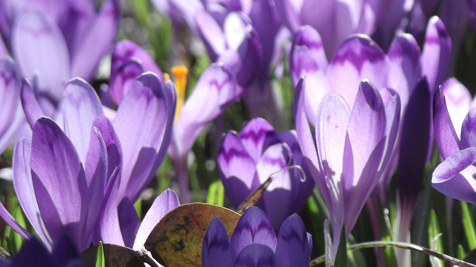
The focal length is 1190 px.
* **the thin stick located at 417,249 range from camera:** 482 mm
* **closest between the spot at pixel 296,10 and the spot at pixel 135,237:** the spot at pixel 135,237
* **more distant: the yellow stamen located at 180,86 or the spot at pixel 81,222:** the yellow stamen located at 180,86
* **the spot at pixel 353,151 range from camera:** 451 mm
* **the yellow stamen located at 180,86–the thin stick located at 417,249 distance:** 167 mm
